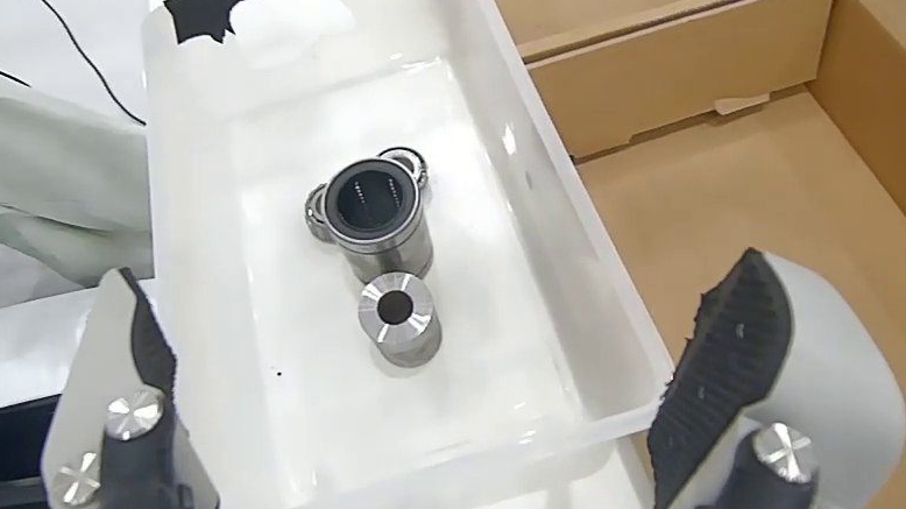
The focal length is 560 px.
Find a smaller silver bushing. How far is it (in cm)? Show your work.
Position in the image: (400, 327)
Edge pixels: (364, 331), (436, 307)
Apparent span = √((436 - 364)² + (331 - 307)²) = 76 px
Actual span ≈ 3.7 cm
Depth = focal length × actual span / apparent span = 560 × 3.7 / 76 = 27.3 cm
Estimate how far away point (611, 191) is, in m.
0.34
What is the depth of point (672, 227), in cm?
32.6
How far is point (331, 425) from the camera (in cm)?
30.6
